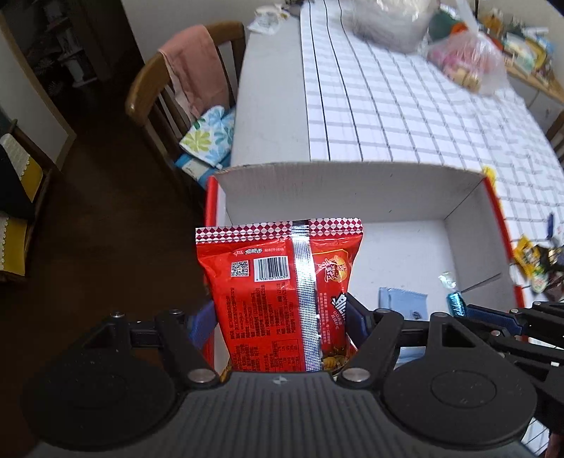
[request] By what amount is the point at (109, 139) deeper than the red snack bag at (282, 289)? Reply in plain English.
[reply] Around 123.6 cm deeper.
[request] By what amount is the pink cloth at (190, 70) deeper than the point at (299, 66)? Reply in plain English.
[reply] Around 9.7 cm deeper.
[request] By what amount is the point at (146, 210) deeper than the point at (393, 67)? Reply in plain English.
[reply] Around 68.7 cm deeper.
[request] By what amount is the point at (458, 71) deeper than the point at (425, 276)? Reply in plain English.
[reply] Around 13.7 cm deeper.
[request] How far is the red snack bag at (282, 289) away from the point at (146, 210)? Reply in plain English.
[reply] Around 118.9 cm.
[request] What's the distance from my viewpoint to the point at (91, 335)? Reply in plain English.
[reply] The camera is 7.1 cm from the point at (91, 335).
